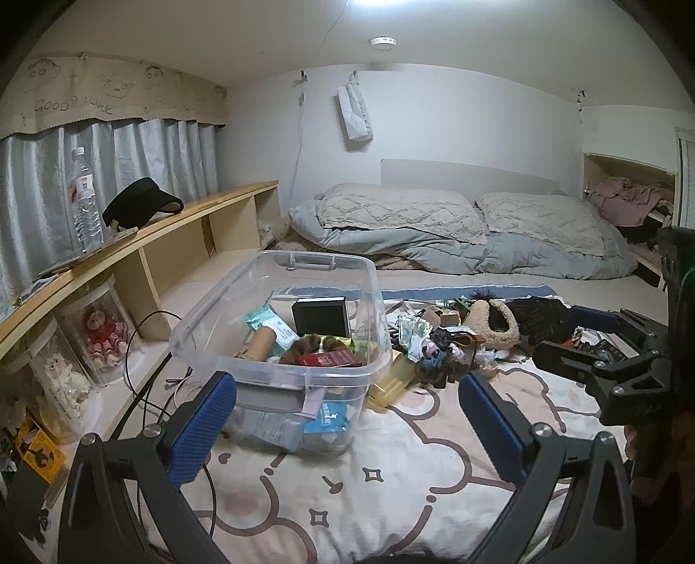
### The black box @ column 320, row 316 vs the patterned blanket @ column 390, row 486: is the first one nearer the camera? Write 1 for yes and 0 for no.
0

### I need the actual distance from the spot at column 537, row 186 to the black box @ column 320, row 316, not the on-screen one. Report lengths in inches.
My estimate is 60 inches.

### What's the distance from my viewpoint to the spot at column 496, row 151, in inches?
It's 45 inches away.

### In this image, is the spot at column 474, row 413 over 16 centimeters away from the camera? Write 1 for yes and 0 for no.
0

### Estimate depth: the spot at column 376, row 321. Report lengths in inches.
13 inches or so.

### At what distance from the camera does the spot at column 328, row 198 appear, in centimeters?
107 centimeters or so.

